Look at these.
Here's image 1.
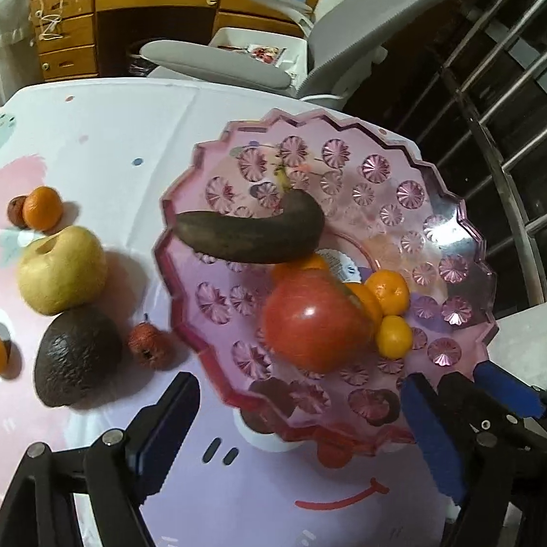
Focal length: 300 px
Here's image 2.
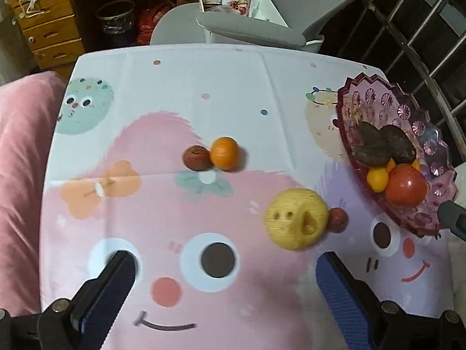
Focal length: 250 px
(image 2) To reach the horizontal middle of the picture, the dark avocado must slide left.
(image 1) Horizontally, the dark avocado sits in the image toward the left.
